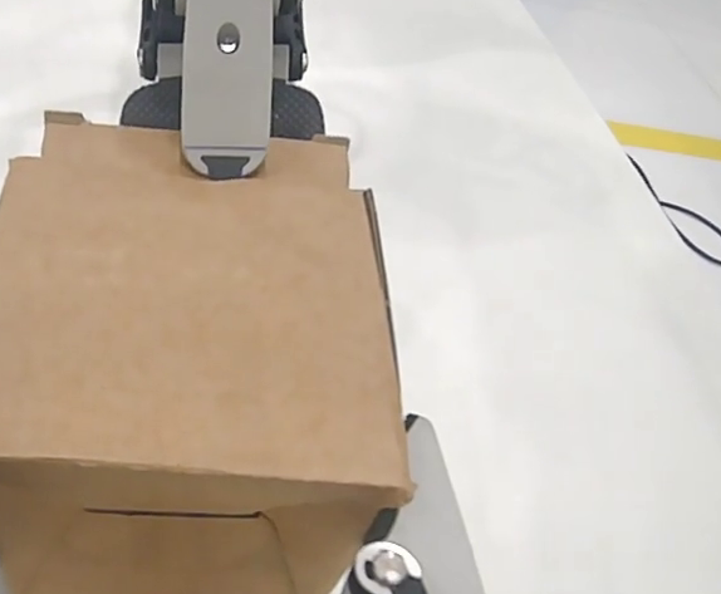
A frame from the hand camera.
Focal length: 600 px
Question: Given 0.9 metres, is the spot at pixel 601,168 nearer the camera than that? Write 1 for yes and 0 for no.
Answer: 1

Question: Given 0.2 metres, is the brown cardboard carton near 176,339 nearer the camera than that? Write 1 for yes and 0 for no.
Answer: 1

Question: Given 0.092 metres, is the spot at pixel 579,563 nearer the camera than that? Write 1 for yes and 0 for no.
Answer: 0

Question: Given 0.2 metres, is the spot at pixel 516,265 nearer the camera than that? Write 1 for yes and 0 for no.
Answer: 0

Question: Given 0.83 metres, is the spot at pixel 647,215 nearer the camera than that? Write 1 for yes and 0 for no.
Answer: 1

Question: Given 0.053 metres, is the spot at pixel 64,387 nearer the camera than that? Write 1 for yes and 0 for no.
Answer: 0

